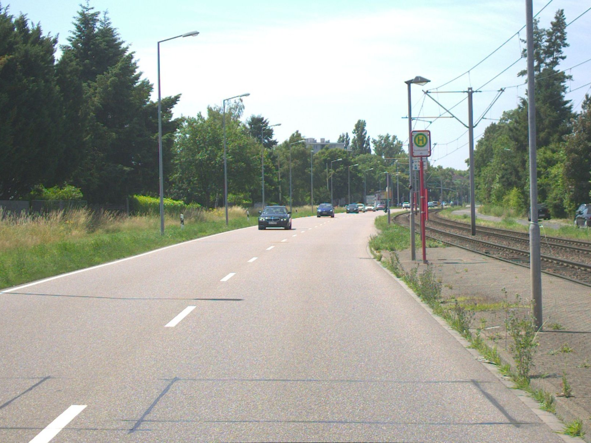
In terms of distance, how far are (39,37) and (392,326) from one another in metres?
51.7

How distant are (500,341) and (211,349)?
3.08m

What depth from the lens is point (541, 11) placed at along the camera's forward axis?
1379cm

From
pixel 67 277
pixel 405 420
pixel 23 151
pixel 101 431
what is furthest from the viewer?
pixel 23 151

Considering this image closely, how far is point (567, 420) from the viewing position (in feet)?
30.6

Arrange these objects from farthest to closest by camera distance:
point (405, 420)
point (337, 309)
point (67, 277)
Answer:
point (67, 277), point (337, 309), point (405, 420)

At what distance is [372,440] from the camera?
8.45 m

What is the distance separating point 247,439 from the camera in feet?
27.2

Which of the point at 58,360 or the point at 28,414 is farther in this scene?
the point at 58,360

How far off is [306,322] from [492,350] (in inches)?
150

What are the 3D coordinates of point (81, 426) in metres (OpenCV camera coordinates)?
(-1.49, 1.41, 8.80)

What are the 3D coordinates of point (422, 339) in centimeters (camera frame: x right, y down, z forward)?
(146, 135, 1454)

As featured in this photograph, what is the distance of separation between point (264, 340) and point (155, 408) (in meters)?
4.73

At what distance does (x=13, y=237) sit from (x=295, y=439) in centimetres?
3124

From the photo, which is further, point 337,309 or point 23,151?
point 23,151

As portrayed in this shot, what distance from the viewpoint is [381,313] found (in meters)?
17.7

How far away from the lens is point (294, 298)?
66.8ft

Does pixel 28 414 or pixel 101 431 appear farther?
pixel 28 414

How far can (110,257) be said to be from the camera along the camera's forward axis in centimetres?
3349

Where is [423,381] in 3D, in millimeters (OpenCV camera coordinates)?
(1139, 1417, 11256)

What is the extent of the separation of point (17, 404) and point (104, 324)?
6109 mm

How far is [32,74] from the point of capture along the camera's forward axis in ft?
188

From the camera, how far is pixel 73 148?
208ft
